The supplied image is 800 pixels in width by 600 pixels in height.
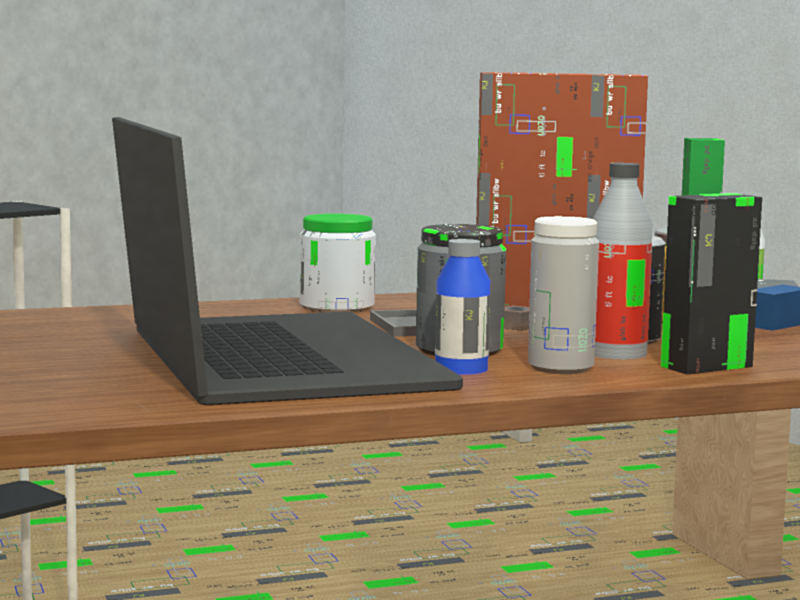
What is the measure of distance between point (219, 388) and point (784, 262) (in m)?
3.733

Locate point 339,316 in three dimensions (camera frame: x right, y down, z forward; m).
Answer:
(-0.067, 0.018, 1.634)

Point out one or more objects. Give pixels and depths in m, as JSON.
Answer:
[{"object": "box", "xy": [711, 282], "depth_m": 1.417}, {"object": "laptop", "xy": [240, 342], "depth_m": 1.474}]

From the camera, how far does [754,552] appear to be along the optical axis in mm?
3518

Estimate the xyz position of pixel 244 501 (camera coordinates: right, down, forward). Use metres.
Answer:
(-0.427, 0.554, 4.075)

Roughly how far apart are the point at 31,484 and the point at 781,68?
2.747m

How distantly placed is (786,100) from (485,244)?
3450 mm

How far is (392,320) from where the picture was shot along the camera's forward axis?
65.57 inches

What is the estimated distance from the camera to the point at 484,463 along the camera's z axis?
4494mm

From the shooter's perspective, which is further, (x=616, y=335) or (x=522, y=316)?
(x=522, y=316)

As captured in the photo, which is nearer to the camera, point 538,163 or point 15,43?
point 538,163

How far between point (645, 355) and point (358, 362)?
309 millimetres

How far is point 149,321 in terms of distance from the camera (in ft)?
4.869

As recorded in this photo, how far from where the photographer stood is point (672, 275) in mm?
1429

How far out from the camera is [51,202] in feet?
16.854

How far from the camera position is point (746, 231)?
4.688 feet

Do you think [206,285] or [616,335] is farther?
[206,285]

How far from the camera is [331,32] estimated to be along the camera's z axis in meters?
5.973
